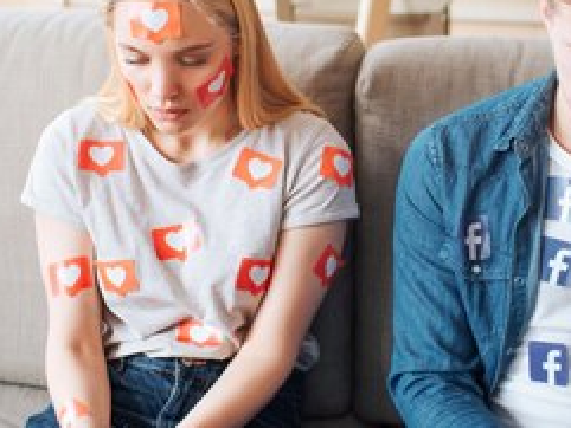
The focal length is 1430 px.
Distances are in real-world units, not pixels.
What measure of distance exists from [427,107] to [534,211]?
0.26m

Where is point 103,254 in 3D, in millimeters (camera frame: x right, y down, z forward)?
(-219, 48, 1743)

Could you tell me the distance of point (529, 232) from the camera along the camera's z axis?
161cm

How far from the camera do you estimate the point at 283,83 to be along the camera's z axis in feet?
5.75

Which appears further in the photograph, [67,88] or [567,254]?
[67,88]

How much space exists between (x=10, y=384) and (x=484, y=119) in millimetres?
766

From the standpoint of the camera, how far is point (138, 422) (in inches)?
67.4

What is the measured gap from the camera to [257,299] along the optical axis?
173 centimetres

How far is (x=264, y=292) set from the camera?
1.73 m

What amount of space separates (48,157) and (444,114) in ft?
1.61

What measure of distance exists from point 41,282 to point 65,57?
30cm

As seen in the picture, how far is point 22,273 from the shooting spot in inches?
75.7

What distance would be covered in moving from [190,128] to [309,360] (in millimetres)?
333

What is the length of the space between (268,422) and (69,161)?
40 cm

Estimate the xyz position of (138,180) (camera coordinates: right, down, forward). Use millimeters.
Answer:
(-176, -40, 1736)

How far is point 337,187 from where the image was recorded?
1.71 metres

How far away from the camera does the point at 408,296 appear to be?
1680mm

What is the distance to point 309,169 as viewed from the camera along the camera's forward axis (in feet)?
5.60

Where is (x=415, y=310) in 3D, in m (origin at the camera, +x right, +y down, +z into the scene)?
(0.15, 0.11, 1.67)
